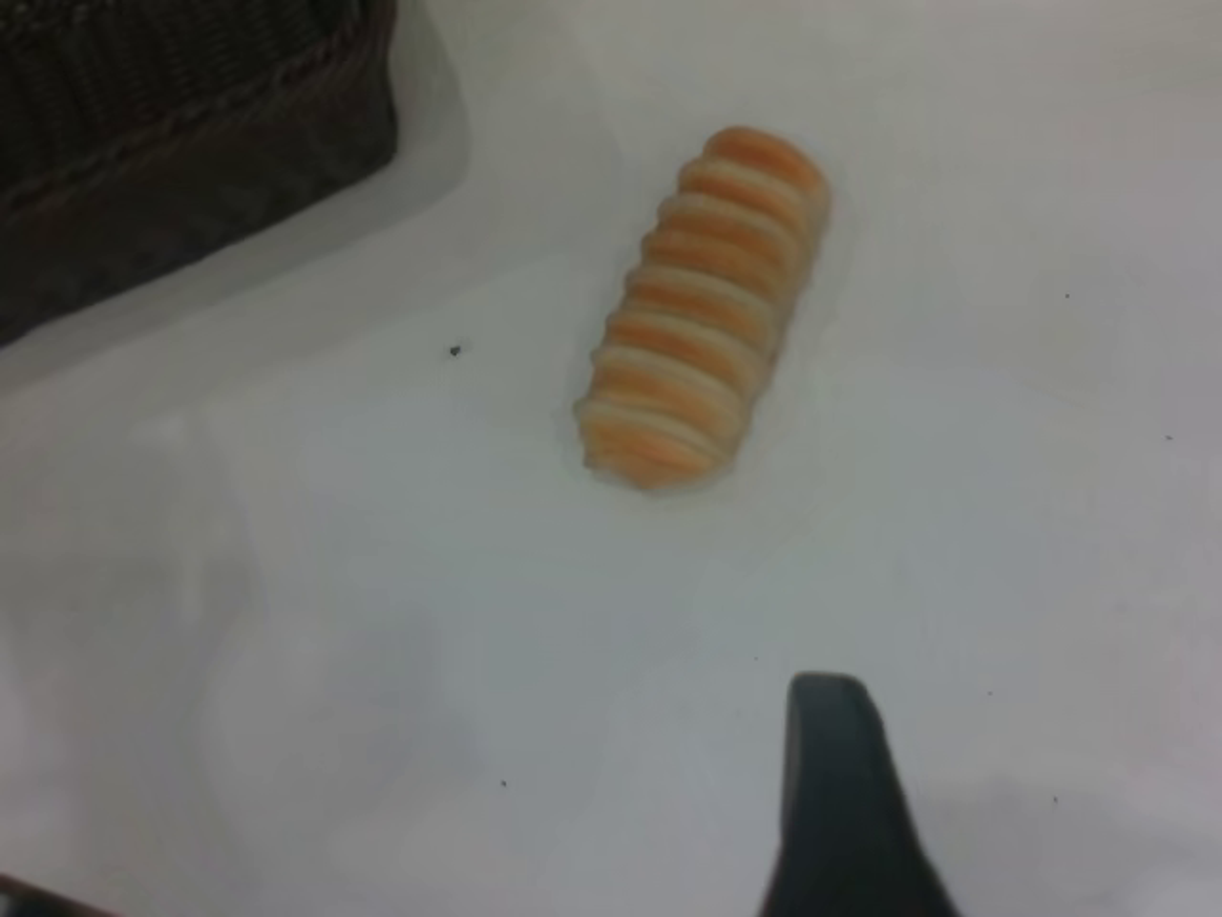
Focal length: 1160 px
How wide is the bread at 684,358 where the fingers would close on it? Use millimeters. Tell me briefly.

A grasp on the bread at 684,358 requires a jaw opening of about 62 mm.

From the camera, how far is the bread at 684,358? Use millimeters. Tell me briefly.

The bread at 684,358 has a depth from the camera of 423 mm.

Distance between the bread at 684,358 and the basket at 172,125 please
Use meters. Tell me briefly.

The distance separating the bread at 684,358 and the basket at 172,125 is roughly 0.196 m.

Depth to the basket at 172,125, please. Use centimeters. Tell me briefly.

Measured from the camera, the basket at 172,125 is 40.7 cm away.

